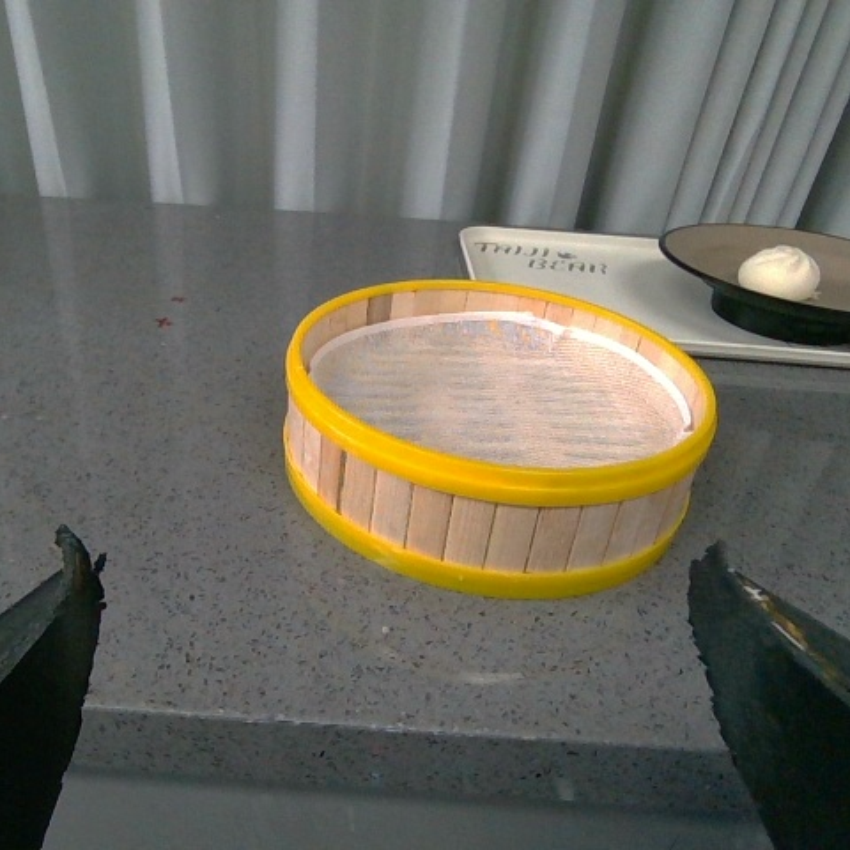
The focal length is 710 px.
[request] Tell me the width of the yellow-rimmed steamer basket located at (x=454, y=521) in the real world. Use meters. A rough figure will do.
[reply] Best guess: 0.19 m.
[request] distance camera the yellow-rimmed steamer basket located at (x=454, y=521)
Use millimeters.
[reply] Looks like 302 mm.
